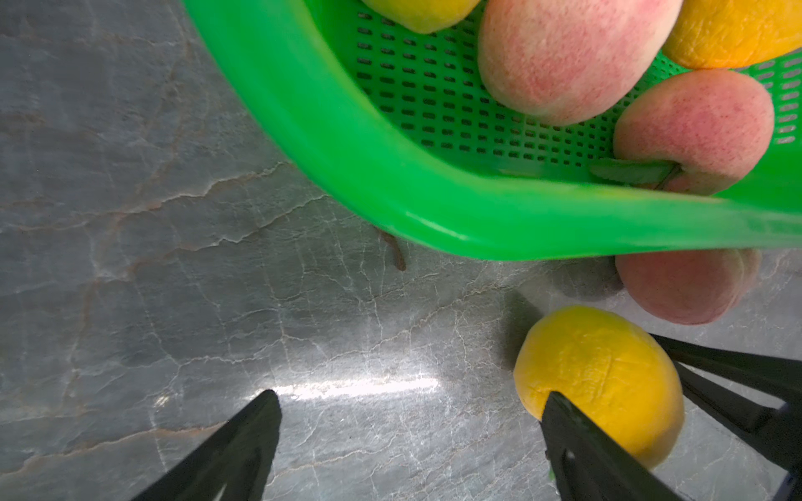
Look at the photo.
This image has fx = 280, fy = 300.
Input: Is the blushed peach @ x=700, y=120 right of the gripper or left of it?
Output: right
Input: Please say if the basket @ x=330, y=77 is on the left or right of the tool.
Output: Left, as far as I can tell.
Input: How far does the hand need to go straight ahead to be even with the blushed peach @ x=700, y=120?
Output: The blushed peach @ x=700, y=120 is 0.103 meters ahead.
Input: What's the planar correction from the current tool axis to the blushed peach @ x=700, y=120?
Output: The gripper should go 0.160 meters right and 0.077 meters up.
